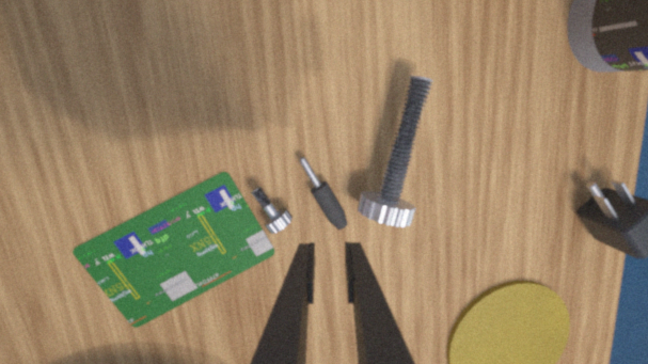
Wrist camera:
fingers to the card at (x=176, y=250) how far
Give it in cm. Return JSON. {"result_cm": 10.4}
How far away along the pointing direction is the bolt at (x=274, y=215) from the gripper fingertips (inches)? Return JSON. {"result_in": 2.3}
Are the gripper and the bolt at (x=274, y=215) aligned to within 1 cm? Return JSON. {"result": false}
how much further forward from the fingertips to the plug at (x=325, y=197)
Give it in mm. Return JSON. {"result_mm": 64}
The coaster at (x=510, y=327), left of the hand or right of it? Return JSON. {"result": "right"}
